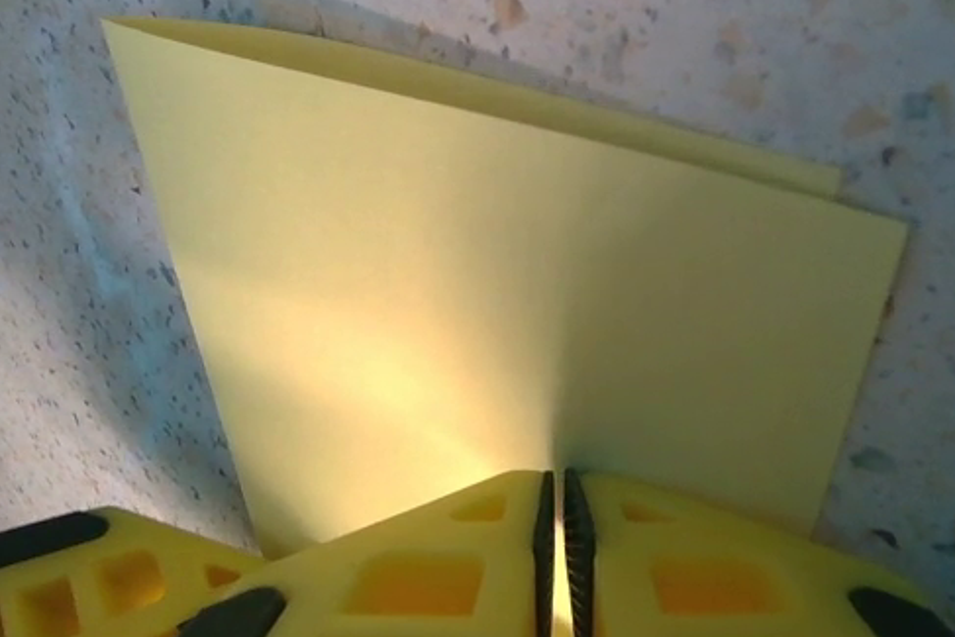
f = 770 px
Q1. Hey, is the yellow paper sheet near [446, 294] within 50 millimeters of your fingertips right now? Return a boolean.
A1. true

